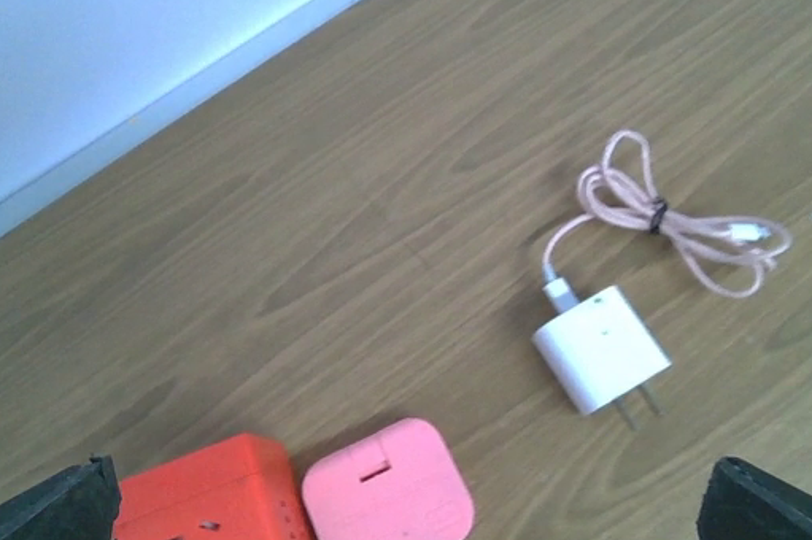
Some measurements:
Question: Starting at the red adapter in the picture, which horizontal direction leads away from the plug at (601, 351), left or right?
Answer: left

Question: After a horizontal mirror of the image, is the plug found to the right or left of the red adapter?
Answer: left

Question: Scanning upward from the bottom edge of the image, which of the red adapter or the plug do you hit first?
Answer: the red adapter

